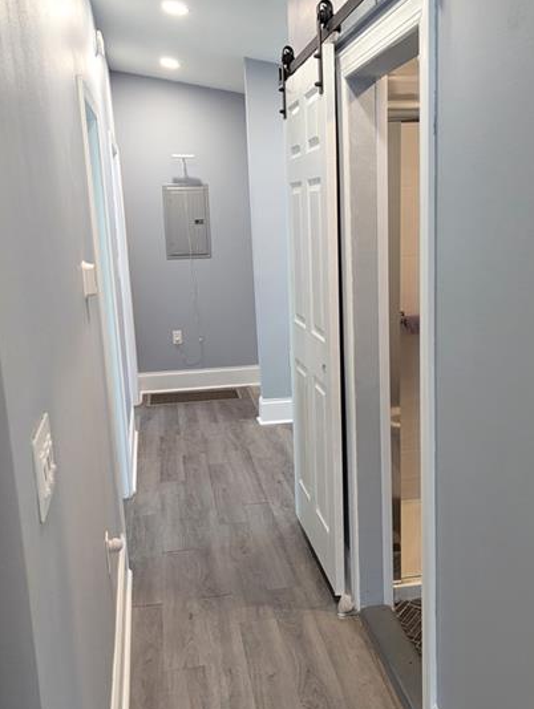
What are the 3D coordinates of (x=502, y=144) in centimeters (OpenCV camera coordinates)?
(45, -40, 124)

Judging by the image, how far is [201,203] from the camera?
5772 millimetres

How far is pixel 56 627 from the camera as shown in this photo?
1117mm

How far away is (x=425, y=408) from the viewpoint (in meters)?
1.68

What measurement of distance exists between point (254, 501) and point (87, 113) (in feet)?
6.95

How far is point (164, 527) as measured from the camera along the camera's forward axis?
341 cm

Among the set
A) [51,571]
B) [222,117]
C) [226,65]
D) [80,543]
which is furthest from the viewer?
[222,117]

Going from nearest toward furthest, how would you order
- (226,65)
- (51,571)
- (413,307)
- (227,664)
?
(51,571), (227,664), (413,307), (226,65)

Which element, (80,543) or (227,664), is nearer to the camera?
(80,543)

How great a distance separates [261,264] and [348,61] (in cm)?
278

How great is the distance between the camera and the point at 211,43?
4.16 metres

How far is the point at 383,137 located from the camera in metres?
2.23

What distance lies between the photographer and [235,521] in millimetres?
3435

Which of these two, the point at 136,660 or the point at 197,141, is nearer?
the point at 136,660

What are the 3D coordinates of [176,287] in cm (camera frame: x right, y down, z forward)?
(-79, -59, 586)

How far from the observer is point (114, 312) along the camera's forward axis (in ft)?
12.6

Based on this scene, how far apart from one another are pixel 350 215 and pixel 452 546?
1.16 m

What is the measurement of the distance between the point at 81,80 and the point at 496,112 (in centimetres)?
180

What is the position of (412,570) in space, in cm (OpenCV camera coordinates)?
(62, 92, 281)

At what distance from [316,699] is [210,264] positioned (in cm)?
426

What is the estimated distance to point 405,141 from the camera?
109 inches

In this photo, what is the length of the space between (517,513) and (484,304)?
426mm

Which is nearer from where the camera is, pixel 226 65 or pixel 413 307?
pixel 413 307
